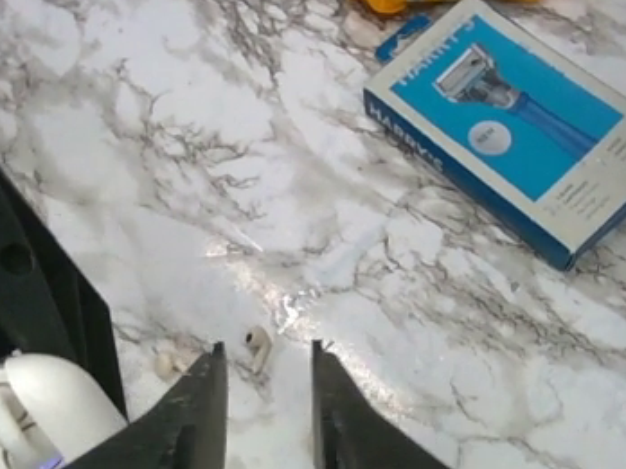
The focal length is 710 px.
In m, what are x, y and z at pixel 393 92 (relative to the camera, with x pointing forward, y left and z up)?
(0.510, -0.057, 0.100)

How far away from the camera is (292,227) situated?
51.1 cm

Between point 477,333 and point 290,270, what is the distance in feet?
0.44

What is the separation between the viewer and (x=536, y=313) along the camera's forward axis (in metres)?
0.46

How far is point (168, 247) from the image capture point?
51.9 centimetres

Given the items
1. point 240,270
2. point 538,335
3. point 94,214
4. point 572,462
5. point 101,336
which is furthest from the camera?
point 94,214

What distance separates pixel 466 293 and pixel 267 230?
0.485 feet

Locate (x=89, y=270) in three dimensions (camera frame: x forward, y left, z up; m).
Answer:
(0.519, 0.166, -0.027)

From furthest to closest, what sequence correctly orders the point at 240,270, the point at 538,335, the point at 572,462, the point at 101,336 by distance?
the point at 240,270 > the point at 538,335 > the point at 572,462 > the point at 101,336

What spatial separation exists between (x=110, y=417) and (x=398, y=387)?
295 mm

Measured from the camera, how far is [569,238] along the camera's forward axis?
44.5cm

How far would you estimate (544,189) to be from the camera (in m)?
0.46

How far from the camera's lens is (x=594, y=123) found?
0.48 m

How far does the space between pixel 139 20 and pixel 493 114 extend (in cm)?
31.6

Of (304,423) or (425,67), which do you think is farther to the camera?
(425,67)

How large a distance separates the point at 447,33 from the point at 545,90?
0.08 metres

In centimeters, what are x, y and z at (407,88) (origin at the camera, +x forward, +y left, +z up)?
(51.0, -6.7, 10.3)

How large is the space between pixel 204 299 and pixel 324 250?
92 millimetres

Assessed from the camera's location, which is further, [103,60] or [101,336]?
[103,60]

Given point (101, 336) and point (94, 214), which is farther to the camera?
point (94, 214)

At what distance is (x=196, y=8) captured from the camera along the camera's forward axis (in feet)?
2.01

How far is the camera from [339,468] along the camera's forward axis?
0.09 metres

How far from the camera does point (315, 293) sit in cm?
48.8
